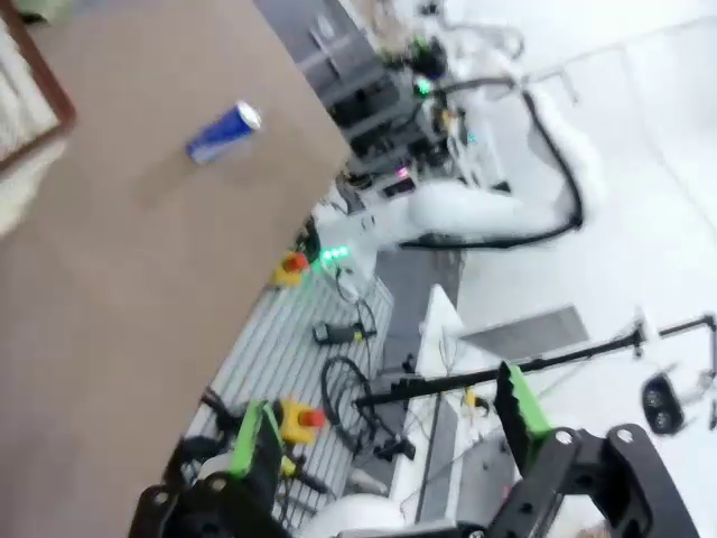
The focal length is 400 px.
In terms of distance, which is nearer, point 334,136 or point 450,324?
point 334,136

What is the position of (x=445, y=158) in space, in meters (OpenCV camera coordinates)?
(0.598, -0.996, 2.944)

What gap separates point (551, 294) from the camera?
3.24 m

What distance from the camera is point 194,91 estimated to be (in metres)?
0.63

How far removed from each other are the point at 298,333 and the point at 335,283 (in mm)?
208

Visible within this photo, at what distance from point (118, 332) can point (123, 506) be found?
8.39 inches

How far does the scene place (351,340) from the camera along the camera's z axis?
105.1 centimetres

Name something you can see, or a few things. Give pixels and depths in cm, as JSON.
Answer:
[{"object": "red stop button", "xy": [304, 419], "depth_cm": 77.2}]

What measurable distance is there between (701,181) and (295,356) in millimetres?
3775

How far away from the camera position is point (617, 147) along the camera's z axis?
355.7 centimetres

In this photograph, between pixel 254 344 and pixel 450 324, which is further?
pixel 450 324

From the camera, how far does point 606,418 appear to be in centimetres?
211.5

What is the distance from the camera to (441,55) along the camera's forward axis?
807mm

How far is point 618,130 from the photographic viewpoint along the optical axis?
343.1cm

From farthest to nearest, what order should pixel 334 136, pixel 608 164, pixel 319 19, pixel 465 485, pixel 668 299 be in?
1. pixel 608 164
2. pixel 319 19
3. pixel 668 299
4. pixel 465 485
5. pixel 334 136

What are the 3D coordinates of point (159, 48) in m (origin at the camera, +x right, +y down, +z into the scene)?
(-0.367, -0.425, 0.563)

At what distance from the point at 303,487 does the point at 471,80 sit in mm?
1019

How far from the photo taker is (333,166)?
38.64 inches
